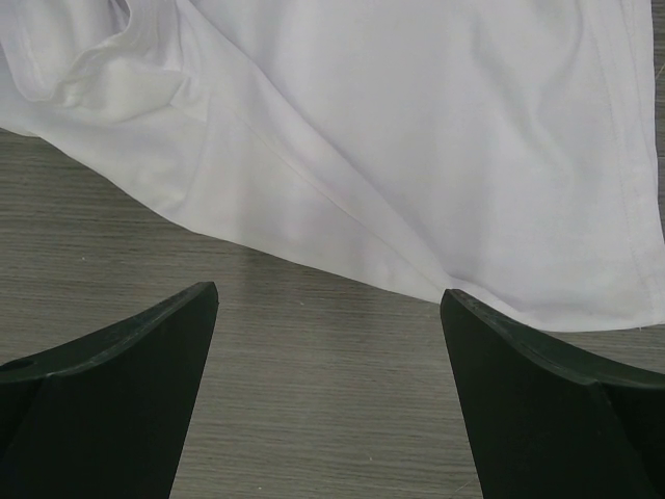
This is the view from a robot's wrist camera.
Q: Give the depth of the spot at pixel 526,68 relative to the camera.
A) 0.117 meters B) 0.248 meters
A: B)
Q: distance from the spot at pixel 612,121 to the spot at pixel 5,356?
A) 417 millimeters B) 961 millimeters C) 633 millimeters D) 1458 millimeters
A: A)
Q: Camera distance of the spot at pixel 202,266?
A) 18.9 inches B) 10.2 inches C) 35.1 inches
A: B)
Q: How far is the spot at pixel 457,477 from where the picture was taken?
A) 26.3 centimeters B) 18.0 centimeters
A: A)
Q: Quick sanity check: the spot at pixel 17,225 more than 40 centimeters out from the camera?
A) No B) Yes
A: A)
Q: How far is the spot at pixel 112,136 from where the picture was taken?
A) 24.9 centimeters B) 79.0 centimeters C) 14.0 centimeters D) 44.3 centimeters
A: A)
